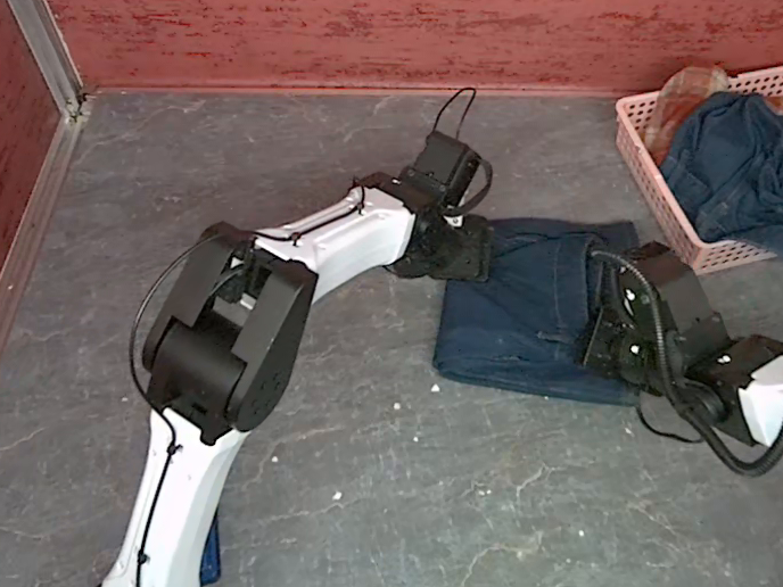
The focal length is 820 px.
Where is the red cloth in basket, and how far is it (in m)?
(690, 83), 1.110 m
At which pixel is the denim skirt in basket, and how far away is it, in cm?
(744, 168), 104.0 cm
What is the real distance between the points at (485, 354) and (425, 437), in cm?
11.3
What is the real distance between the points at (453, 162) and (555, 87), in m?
0.480
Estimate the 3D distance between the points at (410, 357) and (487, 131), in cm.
37.8
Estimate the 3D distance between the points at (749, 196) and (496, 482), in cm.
46.8
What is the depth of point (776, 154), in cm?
103.8
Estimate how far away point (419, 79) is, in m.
1.256
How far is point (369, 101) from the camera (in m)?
1.232
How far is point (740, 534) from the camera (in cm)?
84.4
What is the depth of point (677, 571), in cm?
82.2
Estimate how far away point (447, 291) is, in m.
0.996
